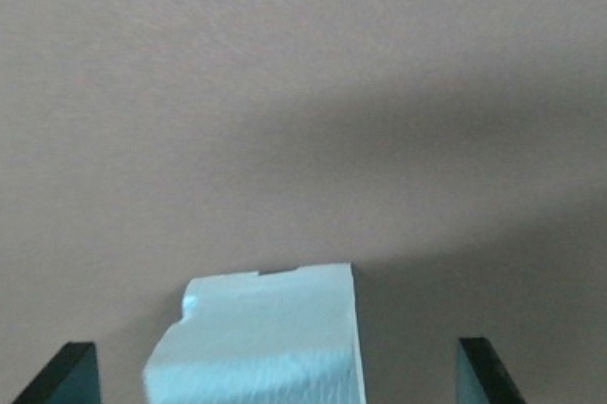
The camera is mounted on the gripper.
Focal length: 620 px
### How far does the blue block located at (x=267, y=395) sit from the gripper fingertips? (Unit: centimeters)
0.8 cm

